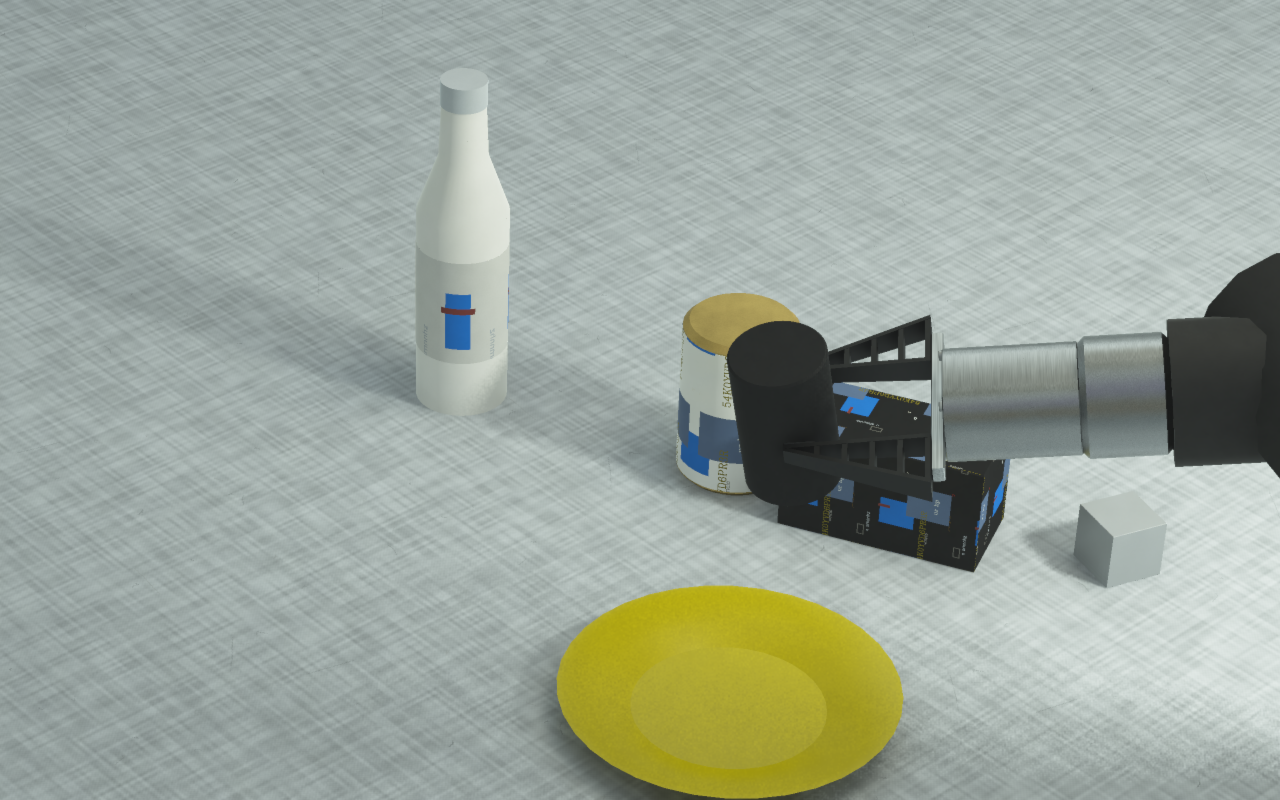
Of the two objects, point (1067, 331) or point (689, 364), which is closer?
point (689, 364)

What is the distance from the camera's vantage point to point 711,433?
6.978ft

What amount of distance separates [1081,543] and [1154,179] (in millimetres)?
504

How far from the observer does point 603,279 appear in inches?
93.33

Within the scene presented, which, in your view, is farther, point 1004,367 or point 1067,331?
point 1067,331

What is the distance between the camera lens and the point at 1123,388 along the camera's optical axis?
1.527 metres

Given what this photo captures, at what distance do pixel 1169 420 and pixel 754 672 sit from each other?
0.516m

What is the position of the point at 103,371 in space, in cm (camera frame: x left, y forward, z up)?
(35.5, 224.8, 1.9)

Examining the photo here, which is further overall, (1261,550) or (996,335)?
(996,335)

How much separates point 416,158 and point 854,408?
0.530 metres

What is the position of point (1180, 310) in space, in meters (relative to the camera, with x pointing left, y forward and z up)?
(-0.376, 2.364, 0.062)

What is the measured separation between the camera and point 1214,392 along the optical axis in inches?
59.70

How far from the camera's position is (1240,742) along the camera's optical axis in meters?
1.959

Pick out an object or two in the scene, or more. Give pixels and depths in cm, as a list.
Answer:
- bottle [462,260]: 215.4 cm
- plate [729,692]: 197.5 cm

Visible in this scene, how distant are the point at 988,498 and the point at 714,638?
198mm

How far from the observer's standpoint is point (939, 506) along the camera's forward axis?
6.807ft

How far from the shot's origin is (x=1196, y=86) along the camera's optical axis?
8.694 ft

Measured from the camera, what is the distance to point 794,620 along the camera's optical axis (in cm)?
202.0
